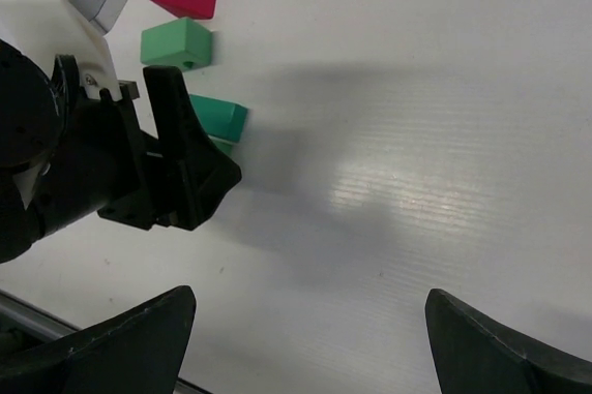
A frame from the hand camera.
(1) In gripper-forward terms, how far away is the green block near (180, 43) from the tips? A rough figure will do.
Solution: About 0.27 metres along the axis.
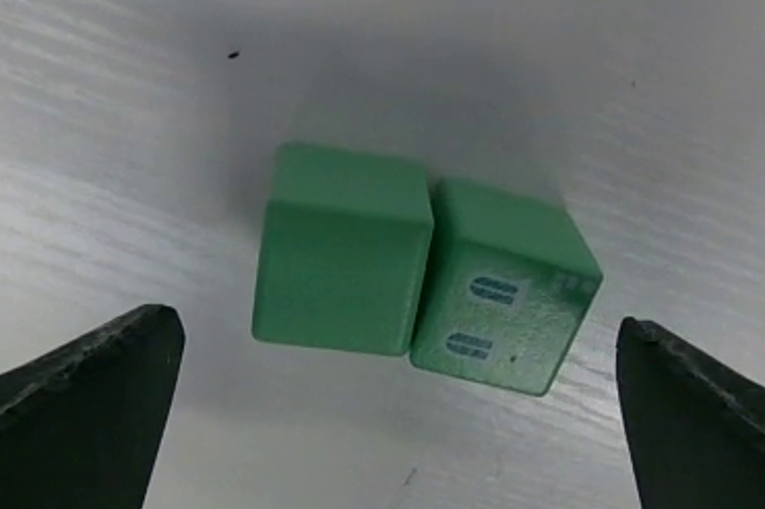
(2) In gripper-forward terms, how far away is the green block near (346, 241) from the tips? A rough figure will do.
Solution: About 0.01 metres along the axis.
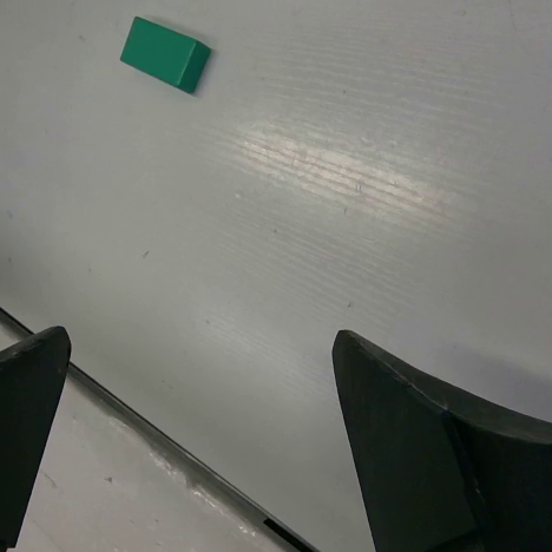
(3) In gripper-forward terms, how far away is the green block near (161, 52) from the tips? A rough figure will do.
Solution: About 0.22 metres along the axis.
